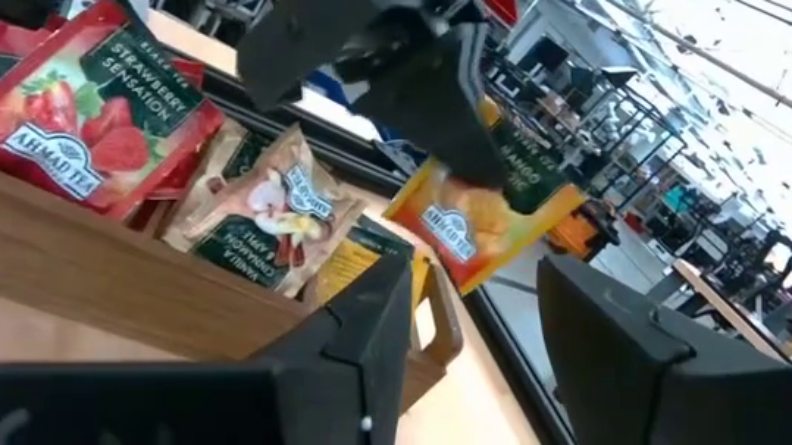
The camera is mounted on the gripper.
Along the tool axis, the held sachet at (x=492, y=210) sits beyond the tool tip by 9.9 cm.
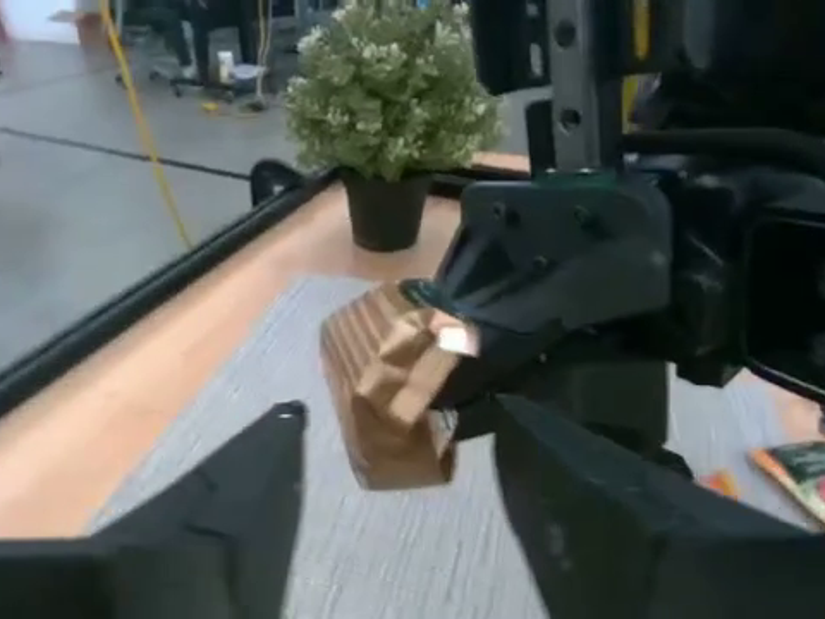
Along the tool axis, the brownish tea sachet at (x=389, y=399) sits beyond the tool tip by 0.9 cm.
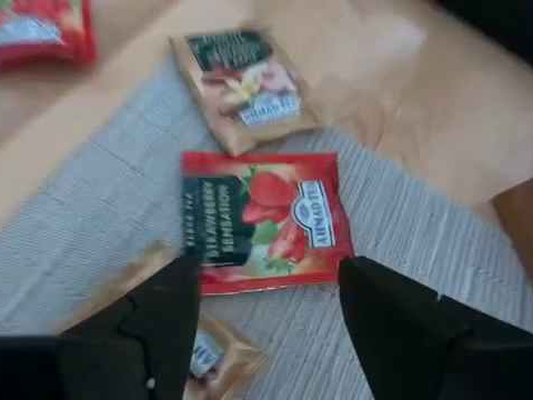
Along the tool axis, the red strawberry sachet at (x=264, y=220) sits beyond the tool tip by 4.8 cm.
